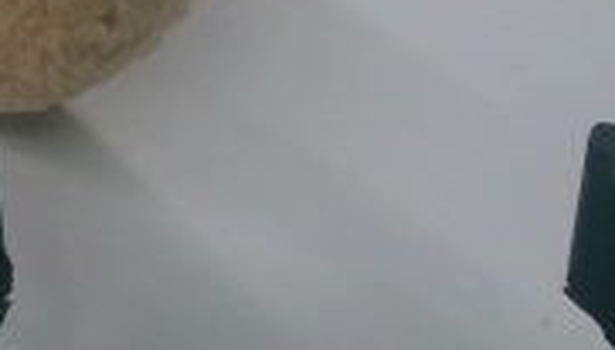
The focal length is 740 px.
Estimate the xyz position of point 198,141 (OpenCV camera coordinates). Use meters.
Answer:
(-0.026, -0.008, 0.173)

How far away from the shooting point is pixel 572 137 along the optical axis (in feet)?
0.681

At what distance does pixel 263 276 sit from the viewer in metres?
0.160

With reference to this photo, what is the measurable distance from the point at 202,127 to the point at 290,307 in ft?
0.156

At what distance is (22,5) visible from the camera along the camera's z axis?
4.68 inches

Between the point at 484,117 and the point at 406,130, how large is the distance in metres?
0.024

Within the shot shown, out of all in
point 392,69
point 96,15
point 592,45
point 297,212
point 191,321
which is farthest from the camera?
point 592,45

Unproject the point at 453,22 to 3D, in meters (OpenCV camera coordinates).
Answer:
(0.042, -0.045, 0.220)

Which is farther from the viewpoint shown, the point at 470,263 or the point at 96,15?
the point at 470,263

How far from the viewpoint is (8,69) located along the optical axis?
5.08 inches

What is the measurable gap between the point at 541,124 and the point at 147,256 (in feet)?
0.374

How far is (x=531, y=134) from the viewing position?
0.204 meters

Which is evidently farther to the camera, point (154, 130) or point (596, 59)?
point (596, 59)

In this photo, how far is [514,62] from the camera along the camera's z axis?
0.217 metres

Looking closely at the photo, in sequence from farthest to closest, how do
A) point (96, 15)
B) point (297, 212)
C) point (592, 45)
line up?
point (592, 45) → point (297, 212) → point (96, 15)

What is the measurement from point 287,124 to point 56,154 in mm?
56

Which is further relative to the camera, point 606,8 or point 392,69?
point 606,8

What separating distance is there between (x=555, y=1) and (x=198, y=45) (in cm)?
11.8

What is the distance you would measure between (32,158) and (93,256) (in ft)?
0.089

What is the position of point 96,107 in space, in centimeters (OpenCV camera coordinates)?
(-5.0, -1.6, 16.9)

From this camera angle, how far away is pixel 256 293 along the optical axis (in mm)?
158

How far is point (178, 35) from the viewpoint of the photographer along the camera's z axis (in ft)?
0.615

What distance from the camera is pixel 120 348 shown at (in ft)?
0.471
